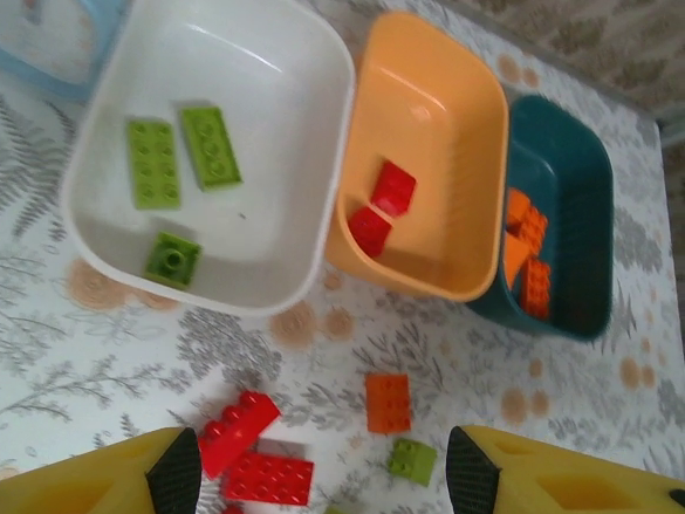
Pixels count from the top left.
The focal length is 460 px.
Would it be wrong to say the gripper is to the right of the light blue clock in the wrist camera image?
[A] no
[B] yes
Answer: [A] no
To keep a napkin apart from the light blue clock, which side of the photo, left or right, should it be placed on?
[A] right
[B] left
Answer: [A] right
